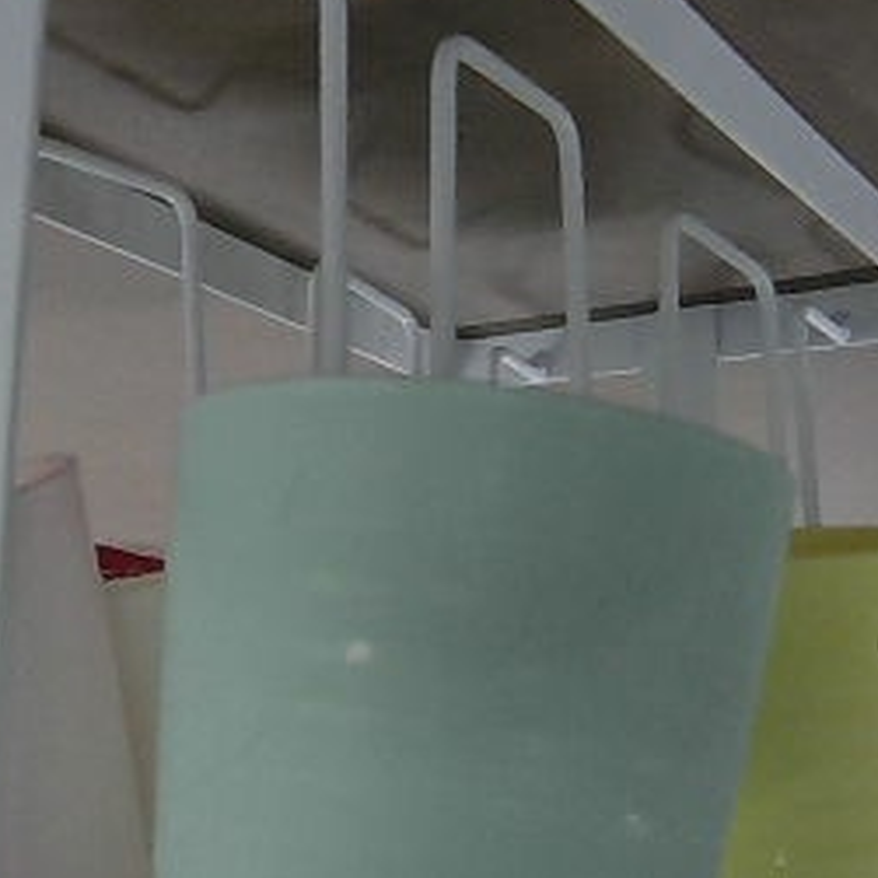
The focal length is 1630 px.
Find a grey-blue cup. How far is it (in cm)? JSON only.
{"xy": [473, 610], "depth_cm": 16.3}
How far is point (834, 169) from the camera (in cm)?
29.2
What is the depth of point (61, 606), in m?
0.247
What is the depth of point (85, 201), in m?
0.331
